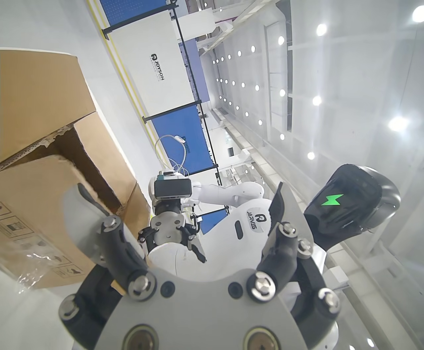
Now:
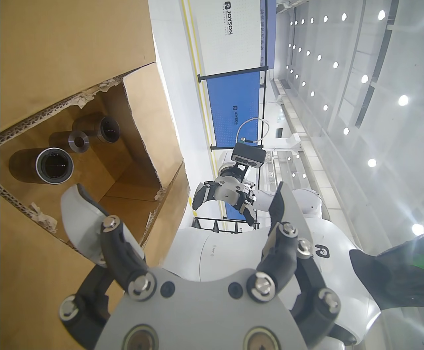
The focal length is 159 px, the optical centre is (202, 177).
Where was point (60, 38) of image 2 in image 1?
[31, 105]
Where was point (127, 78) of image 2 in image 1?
[76, 124]
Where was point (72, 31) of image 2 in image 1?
[37, 100]
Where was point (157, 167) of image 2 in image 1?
[114, 188]
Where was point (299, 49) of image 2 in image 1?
[226, 81]
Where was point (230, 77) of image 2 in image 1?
[173, 114]
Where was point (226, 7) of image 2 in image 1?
[153, 58]
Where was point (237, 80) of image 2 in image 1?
[179, 115]
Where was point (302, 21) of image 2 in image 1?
[222, 58]
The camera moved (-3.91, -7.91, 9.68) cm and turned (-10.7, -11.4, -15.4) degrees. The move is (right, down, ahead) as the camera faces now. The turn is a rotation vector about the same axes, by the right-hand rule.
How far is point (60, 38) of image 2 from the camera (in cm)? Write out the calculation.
Same point in image 1: (31, 105)
Lens distortion: too large to triangulate
Depth ≈ 11.9 cm
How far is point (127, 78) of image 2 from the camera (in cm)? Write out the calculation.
Same point in image 1: (76, 124)
Lens distortion: too large to triangulate
Depth ≈ 21.7 cm
